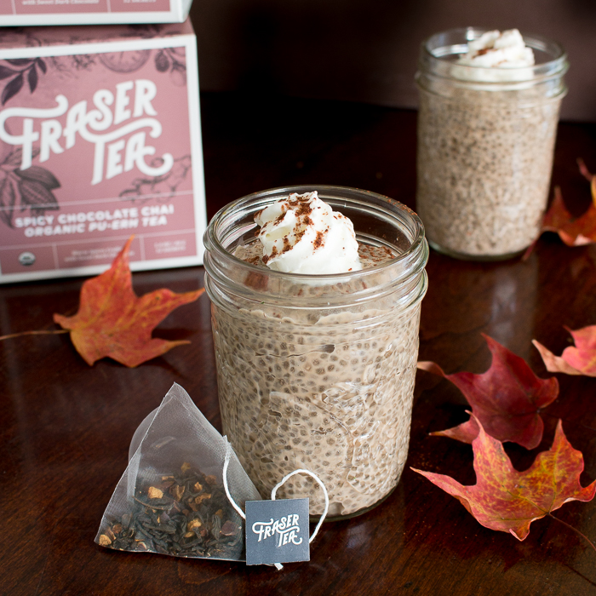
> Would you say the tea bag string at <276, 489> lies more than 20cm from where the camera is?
yes
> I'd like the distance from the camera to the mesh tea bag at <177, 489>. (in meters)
0.363m or so.
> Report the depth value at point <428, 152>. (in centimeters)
About 51.7cm.
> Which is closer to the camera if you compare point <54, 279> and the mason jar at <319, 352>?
Closer: the mason jar at <319, 352>
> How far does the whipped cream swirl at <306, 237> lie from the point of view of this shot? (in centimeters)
That's 33.7cm.
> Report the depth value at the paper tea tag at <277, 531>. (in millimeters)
346mm from the camera.
